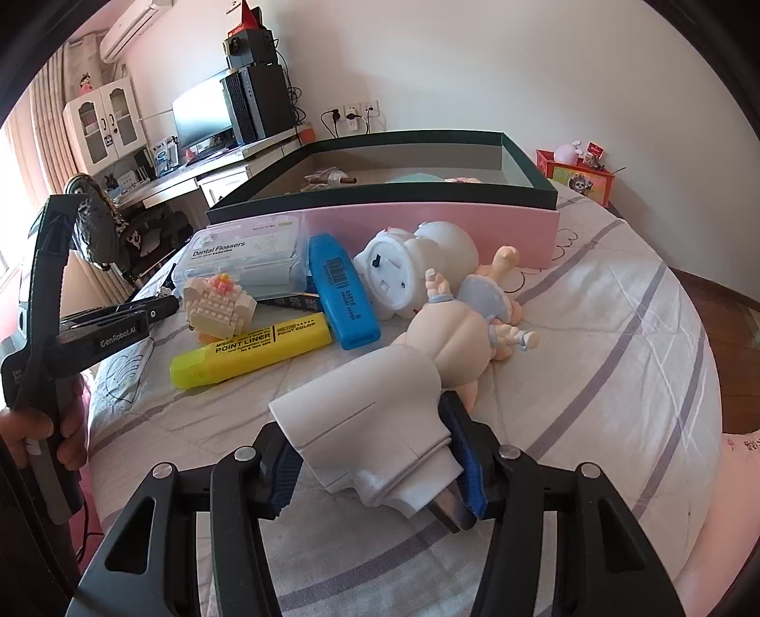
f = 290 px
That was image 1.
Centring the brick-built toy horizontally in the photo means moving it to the right.
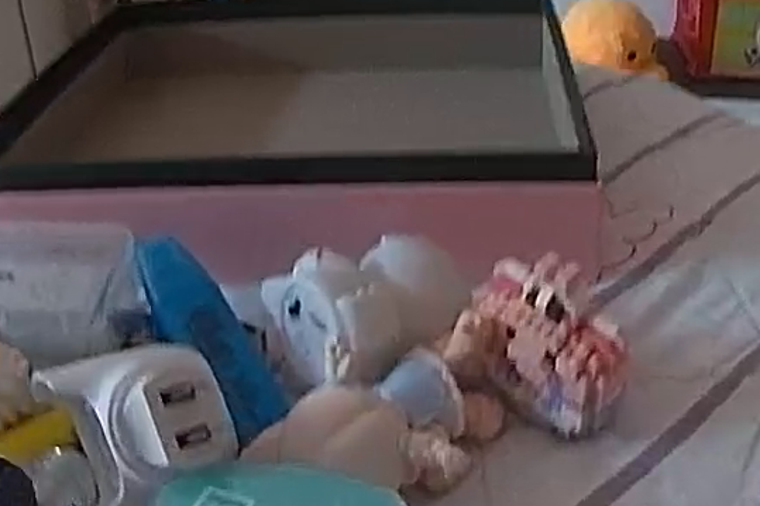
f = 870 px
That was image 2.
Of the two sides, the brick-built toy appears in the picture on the right.
